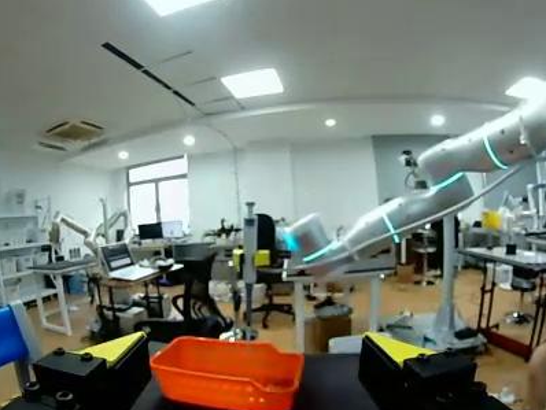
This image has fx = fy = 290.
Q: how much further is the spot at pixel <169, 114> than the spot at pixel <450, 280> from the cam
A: The spot at pixel <169, 114> is farther by 1.74m.
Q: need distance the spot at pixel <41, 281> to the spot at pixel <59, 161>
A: About 2.25m.
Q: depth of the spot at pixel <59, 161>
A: Approximately 4.34m.
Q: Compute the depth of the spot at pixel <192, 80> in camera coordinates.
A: The spot at pixel <192, 80> sits about 2.86m away.
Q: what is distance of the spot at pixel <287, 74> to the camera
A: About 3.01m from the camera.
